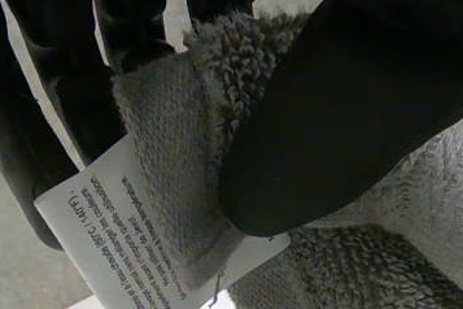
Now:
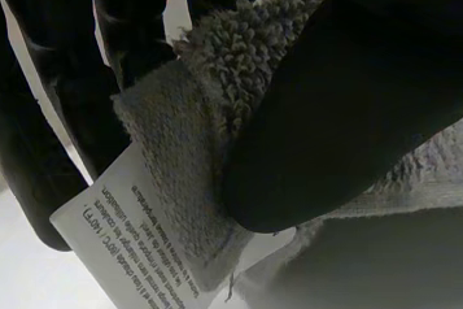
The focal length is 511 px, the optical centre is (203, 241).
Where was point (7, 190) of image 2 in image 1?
out of view
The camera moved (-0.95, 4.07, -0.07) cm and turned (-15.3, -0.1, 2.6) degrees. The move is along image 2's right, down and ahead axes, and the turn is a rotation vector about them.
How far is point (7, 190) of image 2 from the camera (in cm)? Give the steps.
Same point in image 1: out of view, so can't triangulate
Depth ≈ 66.4 cm
